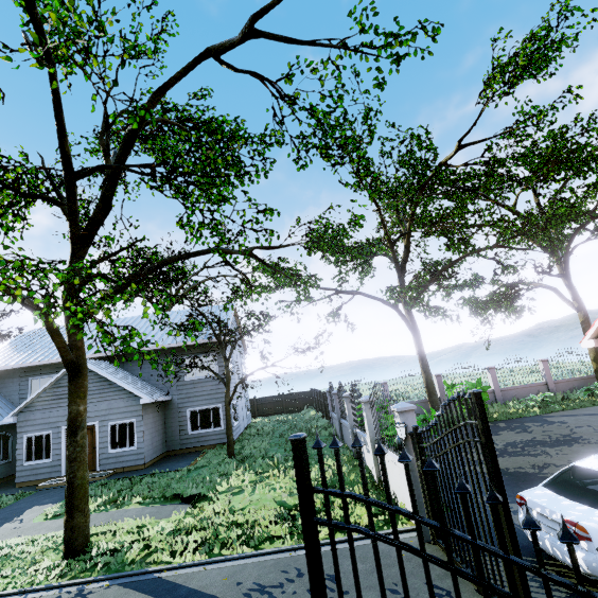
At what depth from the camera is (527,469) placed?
9.88 metres

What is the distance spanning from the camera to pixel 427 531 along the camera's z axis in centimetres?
666

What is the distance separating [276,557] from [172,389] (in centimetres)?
1448

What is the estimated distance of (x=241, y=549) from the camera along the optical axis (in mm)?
7300

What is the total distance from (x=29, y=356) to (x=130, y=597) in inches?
747

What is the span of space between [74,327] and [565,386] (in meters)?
25.4

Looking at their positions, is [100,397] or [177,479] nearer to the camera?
[177,479]

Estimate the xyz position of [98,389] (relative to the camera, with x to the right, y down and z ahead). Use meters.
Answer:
(-10.03, 4.54, 16.49)

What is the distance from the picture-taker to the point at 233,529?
320 inches

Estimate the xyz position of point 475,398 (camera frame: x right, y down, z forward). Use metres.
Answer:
(2.27, 1.29, 4.43)

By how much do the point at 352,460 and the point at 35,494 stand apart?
13.2 meters

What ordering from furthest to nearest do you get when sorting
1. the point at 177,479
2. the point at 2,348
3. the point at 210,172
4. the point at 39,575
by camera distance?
the point at 2,348 → the point at 177,479 → the point at 210,172 → the point at 39,575

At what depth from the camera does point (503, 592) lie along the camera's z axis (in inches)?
81.3

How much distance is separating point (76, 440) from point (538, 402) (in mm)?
21487

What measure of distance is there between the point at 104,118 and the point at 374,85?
777 centimetres

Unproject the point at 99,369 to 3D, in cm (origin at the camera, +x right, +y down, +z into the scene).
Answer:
(-1007, 357, 1667)

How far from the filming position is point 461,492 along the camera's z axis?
2211 millimetres

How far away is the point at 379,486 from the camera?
978cm

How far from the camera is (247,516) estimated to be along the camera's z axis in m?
8.57

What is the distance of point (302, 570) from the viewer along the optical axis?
20.1ft

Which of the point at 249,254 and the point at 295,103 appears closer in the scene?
the point at 295,103

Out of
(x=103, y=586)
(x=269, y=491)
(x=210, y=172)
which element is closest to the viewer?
(x=103, y=586)

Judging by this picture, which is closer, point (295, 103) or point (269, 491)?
point (295, 103)
